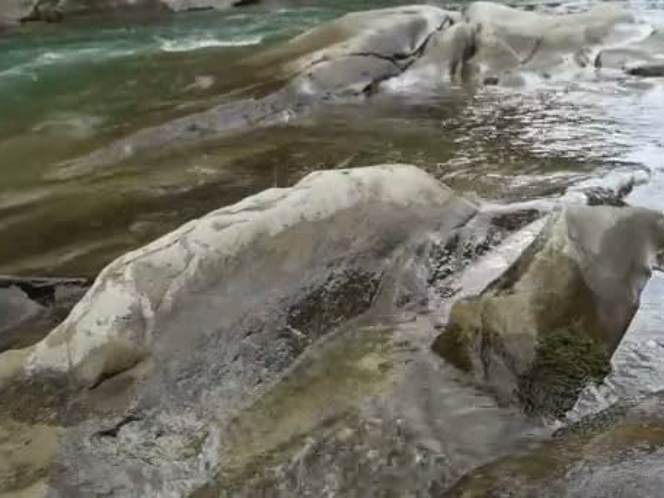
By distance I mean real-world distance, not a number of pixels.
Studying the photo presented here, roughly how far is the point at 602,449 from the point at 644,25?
12.9m

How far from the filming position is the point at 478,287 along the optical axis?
545 cm

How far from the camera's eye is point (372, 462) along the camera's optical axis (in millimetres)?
3928

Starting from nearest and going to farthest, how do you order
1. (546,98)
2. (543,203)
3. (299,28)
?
(543,203), (546,98), (299,28)

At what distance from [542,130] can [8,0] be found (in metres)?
19.7

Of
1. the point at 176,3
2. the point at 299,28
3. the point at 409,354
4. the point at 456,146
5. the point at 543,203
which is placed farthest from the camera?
the point at 176,3

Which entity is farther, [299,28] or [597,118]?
[299,28]

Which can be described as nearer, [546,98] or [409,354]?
[409,354]

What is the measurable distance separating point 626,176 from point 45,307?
17.2ft

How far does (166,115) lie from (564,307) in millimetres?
7748

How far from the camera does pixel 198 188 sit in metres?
8.26

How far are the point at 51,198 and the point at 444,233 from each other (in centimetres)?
421

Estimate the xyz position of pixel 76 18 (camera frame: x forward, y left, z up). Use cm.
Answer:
(2506, 746, 674)

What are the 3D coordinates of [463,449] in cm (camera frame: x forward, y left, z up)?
(397, -62, -94)

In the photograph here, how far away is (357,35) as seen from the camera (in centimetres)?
1338

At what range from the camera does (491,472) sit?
3.80 m

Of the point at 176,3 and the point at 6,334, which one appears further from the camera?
the point at 176,3

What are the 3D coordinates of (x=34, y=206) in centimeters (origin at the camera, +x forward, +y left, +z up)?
(799, 277, 40)

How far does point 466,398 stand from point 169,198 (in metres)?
4.45

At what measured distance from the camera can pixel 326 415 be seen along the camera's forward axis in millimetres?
4202

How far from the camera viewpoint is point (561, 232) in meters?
4.97

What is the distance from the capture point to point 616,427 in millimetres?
4042

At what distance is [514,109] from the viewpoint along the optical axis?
441 inches
